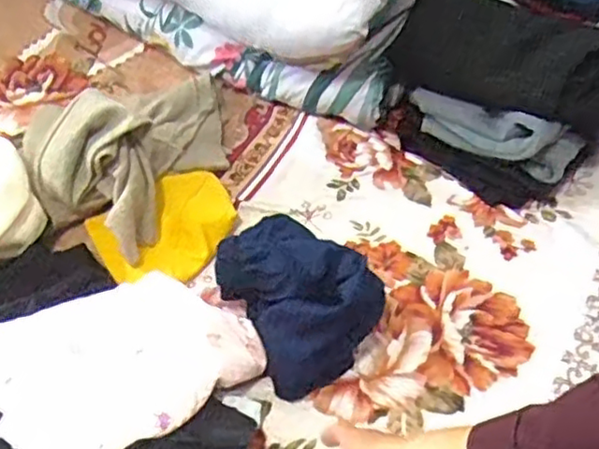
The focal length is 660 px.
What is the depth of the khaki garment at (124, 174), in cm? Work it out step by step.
Edge pixels: (24, 163), (228, 163)
Real size ≈ 27.2 cm
Apparent size = 228 - 24 = 204 px
Distance = focal length * real size / apparent size = 660 * 27.2 / 204 = 88.0 cm
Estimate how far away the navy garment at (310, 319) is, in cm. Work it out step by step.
Edge pixels: (262, 218), (348, 369)
Real size ≈ 19.9 cm
Apparent size = sqrt((348 - 262)^2 + (369 - 218)^2) = 174 px
Distance = focal length * real size / apparent size = 660 * 19.9 / 174 = 75.5 cm
